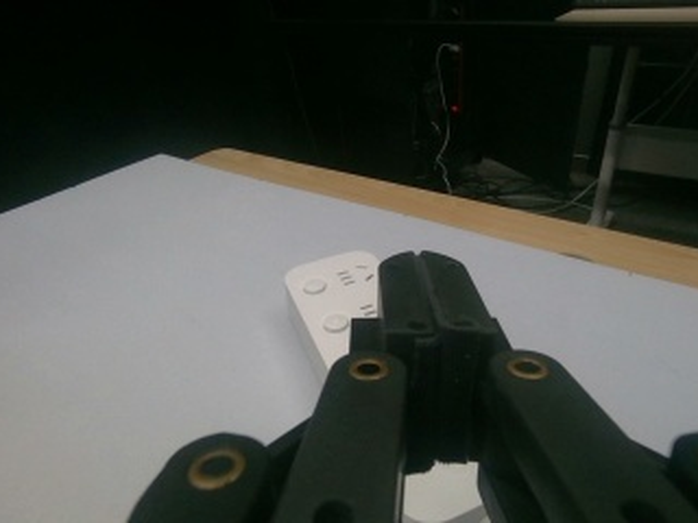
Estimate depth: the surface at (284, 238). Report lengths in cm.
43.7cm.
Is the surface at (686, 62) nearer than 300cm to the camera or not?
Yes.
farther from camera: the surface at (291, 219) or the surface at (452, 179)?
The surface at (452, 179).
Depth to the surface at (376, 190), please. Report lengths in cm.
55.4cm.
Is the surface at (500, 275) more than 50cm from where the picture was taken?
No.
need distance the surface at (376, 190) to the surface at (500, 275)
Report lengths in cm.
22.9cm.
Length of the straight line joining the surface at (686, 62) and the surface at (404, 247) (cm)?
170.7cm.
